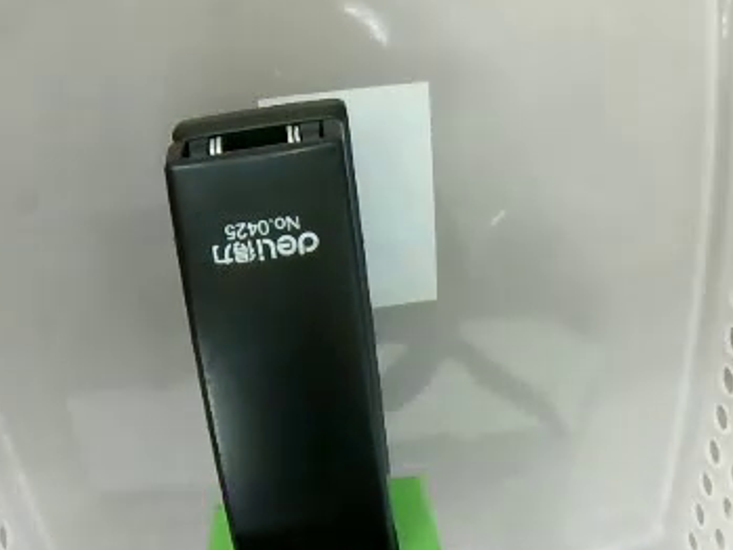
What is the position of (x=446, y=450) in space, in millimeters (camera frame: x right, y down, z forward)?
(21, 44, 190)

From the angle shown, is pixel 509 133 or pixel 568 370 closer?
pixel 509 133

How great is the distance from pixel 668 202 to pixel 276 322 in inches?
4.20

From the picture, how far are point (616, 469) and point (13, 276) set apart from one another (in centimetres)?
16.5

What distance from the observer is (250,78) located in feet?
0.47

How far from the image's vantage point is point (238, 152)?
0.11m

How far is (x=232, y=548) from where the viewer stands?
0.13 meters

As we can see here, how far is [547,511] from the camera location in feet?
0.67

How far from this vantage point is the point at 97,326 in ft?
0.52

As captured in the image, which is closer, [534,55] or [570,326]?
[534,55]

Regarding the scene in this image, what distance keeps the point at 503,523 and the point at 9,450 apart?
13.4 centimetres

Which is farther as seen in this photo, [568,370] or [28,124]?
[568,370]

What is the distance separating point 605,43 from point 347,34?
55 mm

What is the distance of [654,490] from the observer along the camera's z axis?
21.1 centimetres

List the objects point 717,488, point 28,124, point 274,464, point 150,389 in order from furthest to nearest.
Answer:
point 717,488 → point 150,389 → point 28,124 → point 274,464

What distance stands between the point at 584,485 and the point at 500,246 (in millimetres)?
81

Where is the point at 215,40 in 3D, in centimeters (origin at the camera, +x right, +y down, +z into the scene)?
(-2.8, -4.5, 14.0)

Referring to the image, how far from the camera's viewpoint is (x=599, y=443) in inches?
7.82

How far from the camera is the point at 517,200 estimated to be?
0.17 metres

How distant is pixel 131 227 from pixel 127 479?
2.61 inches

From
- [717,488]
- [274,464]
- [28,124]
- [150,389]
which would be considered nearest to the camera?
[274,464]

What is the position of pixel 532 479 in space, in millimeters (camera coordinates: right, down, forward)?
(46, 55, 200)

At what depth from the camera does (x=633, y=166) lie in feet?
0.55
